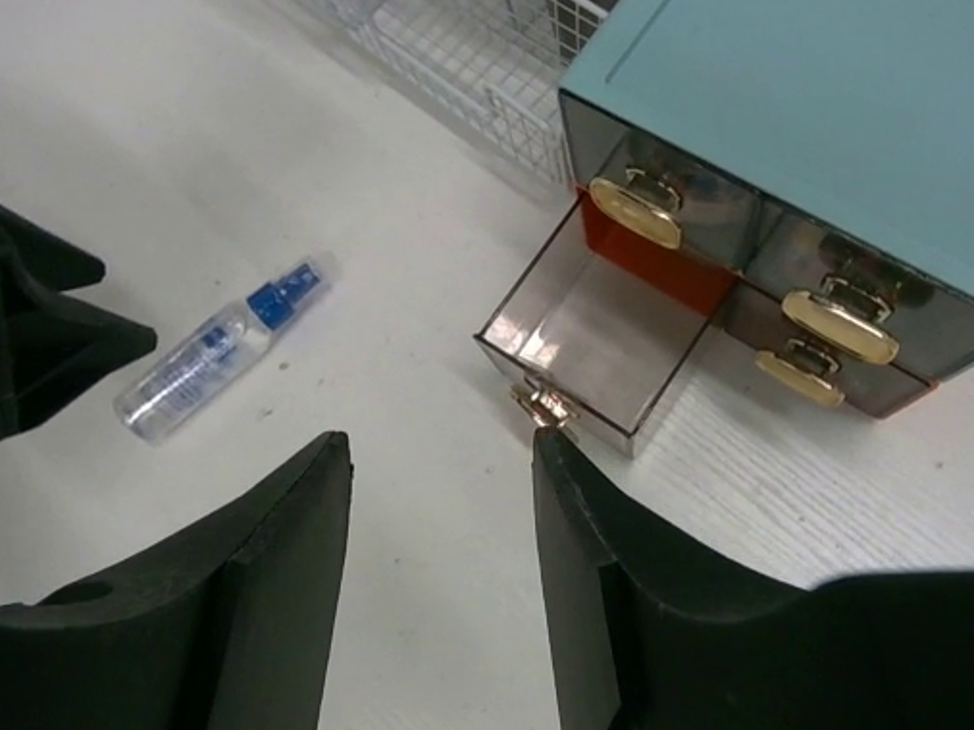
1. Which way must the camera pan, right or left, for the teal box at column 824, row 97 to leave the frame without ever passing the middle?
Left.
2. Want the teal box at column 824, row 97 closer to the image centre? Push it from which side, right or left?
Right.
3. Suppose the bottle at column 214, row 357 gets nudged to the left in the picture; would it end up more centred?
No.
